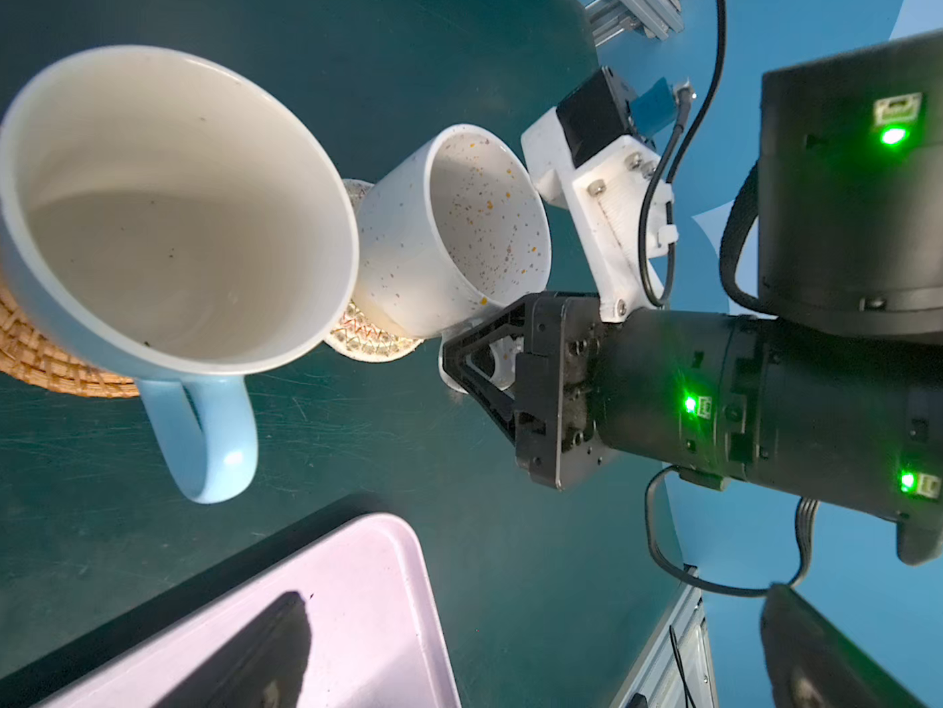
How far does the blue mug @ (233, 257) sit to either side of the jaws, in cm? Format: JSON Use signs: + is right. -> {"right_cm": -12.6}
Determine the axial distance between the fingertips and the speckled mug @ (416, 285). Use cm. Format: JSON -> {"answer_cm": 14.6}
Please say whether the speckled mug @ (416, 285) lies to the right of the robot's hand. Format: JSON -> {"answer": false}
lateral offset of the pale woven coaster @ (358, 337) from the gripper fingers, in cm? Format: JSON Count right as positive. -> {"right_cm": -10.0}
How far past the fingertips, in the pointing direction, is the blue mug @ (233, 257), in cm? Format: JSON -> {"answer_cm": 12.7}
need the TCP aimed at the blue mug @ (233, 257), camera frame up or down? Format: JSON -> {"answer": "up"}
